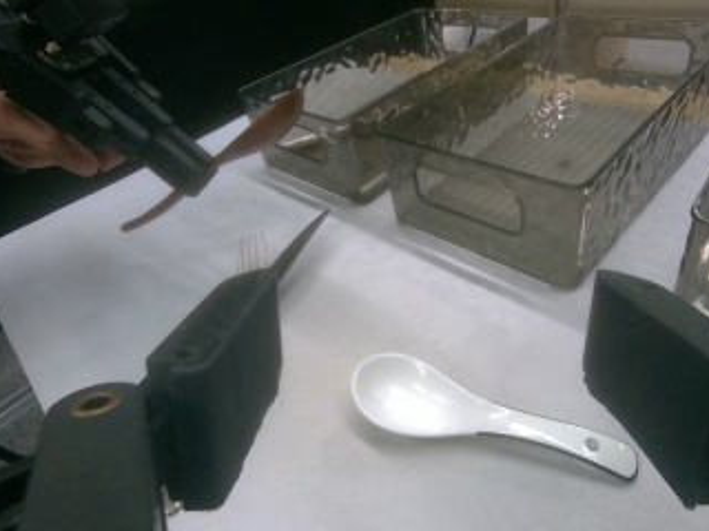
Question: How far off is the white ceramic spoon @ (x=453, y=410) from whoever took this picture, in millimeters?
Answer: about 235 mm

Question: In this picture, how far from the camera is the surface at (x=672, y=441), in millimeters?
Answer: about 75 mm

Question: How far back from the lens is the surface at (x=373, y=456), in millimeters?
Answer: about 237 mm

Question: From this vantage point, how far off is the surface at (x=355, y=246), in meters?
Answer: about 0.366 m

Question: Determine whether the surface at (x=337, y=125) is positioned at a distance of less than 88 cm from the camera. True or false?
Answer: true

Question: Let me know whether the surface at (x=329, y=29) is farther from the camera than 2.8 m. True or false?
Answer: false

